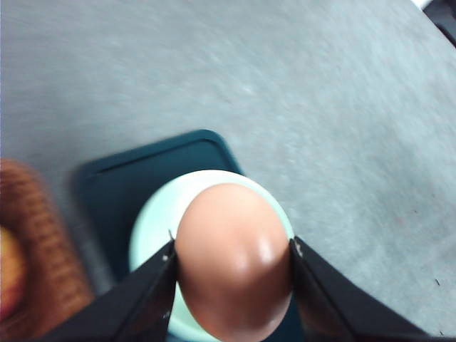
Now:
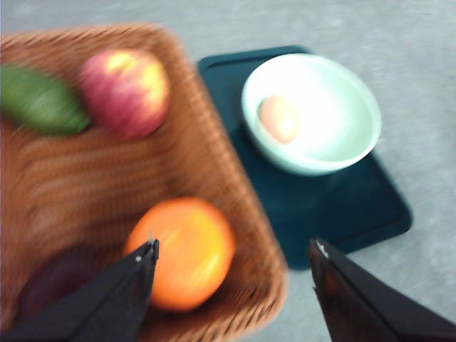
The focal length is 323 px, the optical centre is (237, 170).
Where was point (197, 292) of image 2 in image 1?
out of view
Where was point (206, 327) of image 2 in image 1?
out of view
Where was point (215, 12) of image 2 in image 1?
[102, 91]
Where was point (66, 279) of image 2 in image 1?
out of view
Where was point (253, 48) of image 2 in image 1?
[152, 137]
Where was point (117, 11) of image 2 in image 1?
out of view
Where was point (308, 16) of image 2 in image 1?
[215, 85]
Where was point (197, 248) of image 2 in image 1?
out of view
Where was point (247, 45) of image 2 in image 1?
[144, 133]
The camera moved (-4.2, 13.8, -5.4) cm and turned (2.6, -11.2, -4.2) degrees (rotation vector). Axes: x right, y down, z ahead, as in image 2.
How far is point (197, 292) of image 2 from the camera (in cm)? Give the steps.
Match in image 1: out of view, so can't triangulate
Depth by eye ≈ 22.1 cm
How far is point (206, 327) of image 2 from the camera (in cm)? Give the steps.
Match in image 1: out of view, so can't triangulate
Depth by eye ≈ 21.0 cm
